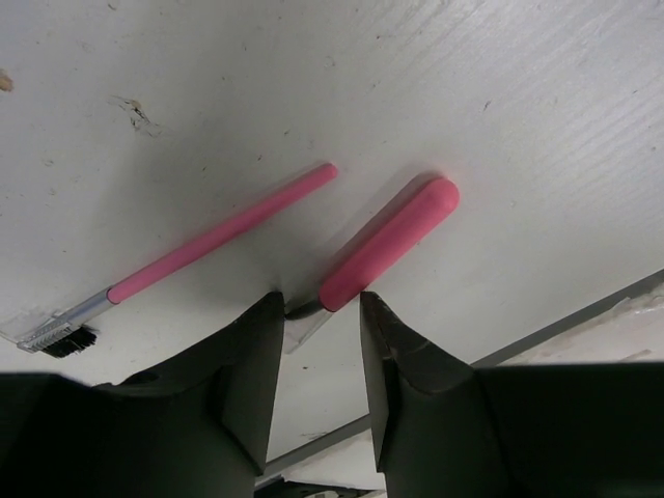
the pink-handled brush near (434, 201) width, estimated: 1.2 centimetres.
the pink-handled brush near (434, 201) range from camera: 11.7 centimetres.
